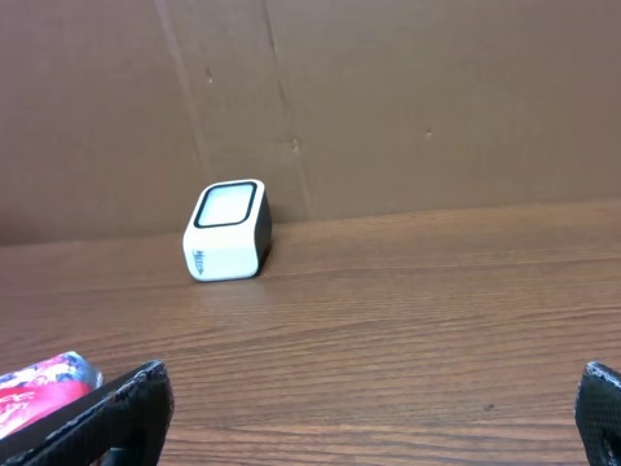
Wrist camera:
[request] Hey, is the red packet near (22, 395) within 70 cm of your fingertips right now? True or false?
[reply] True
